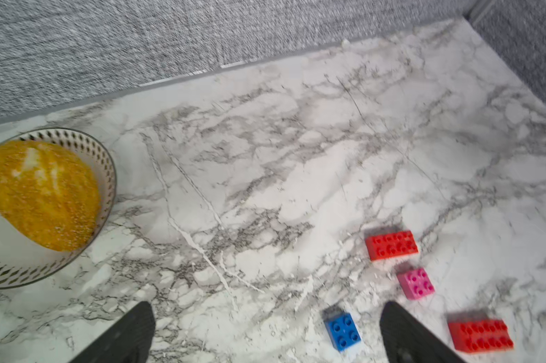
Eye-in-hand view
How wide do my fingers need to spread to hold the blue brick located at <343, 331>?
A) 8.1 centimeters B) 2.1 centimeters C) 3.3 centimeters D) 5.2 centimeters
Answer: C)
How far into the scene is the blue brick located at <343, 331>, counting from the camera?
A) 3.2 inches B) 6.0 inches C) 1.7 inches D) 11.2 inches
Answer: D)
